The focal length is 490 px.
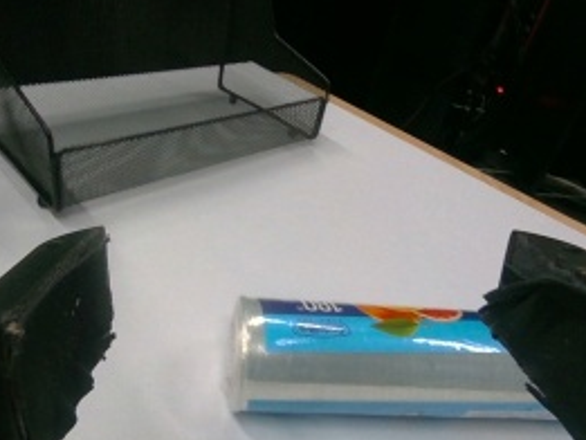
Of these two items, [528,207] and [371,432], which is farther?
[528,207]

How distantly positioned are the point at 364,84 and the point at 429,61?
26.9cm

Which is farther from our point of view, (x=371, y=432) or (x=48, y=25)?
(x=48, y=25)

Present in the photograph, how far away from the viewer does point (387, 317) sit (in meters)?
0.262

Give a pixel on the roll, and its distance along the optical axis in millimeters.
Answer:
[385, 355], 249 millimeters

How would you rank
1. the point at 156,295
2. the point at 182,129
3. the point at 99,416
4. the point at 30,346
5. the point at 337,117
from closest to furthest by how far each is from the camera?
the point at 30,346 → the point at 99,416 → the point at 156,295 → the point at 182,129 → the point at 337,117

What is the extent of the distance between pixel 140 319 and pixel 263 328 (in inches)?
4.09

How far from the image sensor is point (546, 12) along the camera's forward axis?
181.6 centimetres

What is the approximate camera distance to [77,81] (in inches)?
20.14

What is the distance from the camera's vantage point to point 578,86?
1.825 m

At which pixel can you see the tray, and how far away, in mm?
[160, 133], 390 mm

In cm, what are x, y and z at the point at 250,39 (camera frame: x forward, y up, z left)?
(56.4, 20.8, 5.0)

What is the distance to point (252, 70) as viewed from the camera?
1.916 feet

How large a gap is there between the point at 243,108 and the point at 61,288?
0.558m

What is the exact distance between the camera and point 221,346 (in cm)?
29.8

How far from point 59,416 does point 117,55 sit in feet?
1.704

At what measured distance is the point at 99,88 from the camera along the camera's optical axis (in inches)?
20.88

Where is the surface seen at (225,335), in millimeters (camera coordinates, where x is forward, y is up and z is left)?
(306, -73, 43)

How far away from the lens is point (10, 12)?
434mm
